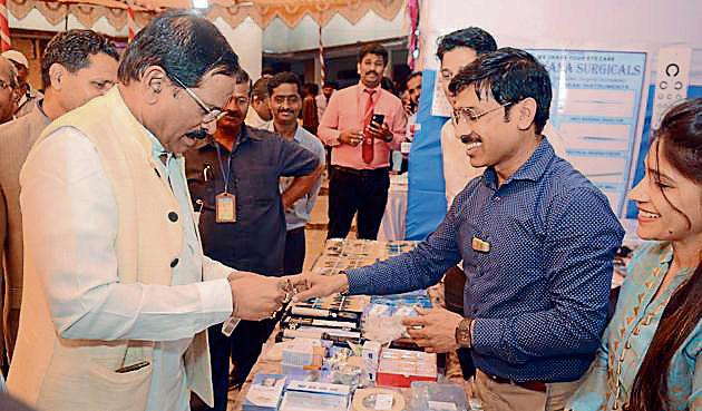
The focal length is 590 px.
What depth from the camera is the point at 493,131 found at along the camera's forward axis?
60.0 inches

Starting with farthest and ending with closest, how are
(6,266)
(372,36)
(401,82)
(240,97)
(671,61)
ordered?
1. (372,36)
2. (401,82)
3. (671,61)
4. (240,97)
5. (6,266)

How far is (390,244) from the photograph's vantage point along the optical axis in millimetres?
2994

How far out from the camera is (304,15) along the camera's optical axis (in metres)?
9.03

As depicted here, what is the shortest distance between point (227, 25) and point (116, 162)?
842 centimetres

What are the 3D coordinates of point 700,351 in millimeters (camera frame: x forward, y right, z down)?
(1100, 646, 270)

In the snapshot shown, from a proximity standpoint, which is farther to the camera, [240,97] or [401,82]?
[401,82]

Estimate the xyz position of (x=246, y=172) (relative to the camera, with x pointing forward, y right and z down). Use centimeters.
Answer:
(256, -45, -14)

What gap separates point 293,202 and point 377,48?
1.83 meters

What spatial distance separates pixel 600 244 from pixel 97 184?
43.3 inches

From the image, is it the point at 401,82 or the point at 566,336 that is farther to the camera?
the point at 401,82

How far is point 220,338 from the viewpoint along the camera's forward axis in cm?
250

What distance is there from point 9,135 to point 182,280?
121 cm

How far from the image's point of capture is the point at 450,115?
3.20 metres

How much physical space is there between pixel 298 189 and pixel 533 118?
175 centimetres

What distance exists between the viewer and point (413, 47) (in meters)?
4.83

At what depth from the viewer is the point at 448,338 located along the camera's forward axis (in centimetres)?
154

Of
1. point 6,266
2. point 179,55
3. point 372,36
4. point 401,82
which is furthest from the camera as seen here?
point 372,36

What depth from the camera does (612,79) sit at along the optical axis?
10.3ft

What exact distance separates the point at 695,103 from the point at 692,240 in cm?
28

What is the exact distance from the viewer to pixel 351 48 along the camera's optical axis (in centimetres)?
1181

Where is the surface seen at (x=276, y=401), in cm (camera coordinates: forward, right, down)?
(144, -18, 48)

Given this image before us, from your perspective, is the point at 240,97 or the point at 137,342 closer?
the point at 137,342
